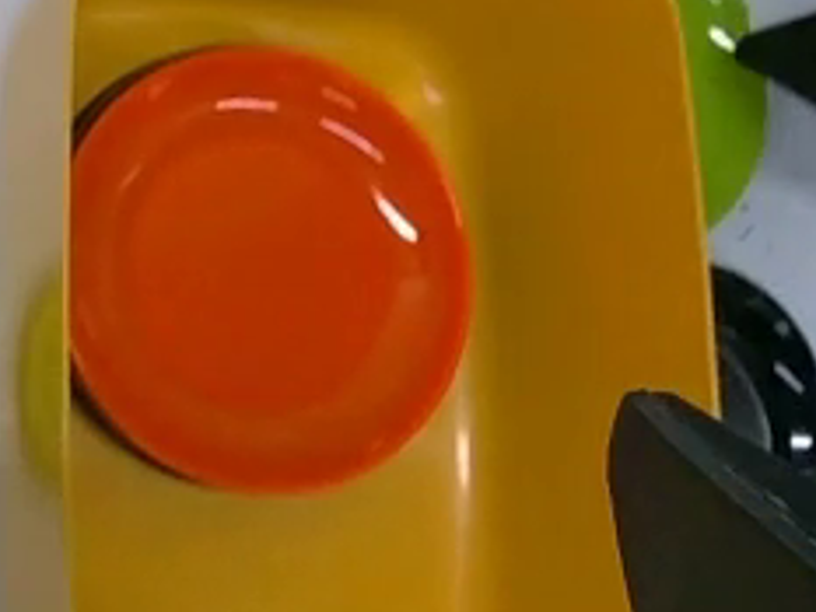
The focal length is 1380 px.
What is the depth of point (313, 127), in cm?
47.1
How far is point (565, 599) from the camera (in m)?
0.472
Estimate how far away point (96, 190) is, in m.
0.430
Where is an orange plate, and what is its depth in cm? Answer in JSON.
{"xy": [264, 264], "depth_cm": 45.7}
